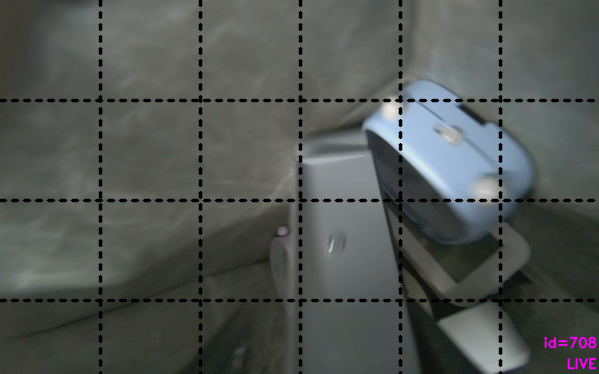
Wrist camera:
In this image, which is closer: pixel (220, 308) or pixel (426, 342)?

Pixel (426, 342)

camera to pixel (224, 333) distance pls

Roughly 4.0 inches

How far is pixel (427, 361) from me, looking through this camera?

Roughly 2.8 inches

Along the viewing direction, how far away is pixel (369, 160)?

Roughly 5.0 inches

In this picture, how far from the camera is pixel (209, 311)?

Roughly 7.4 inches

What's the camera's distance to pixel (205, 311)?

Roughly 7.4 inches

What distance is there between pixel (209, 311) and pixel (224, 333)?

Roughly 4.2 inches

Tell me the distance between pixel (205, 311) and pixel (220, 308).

Roughly 0.5 inches

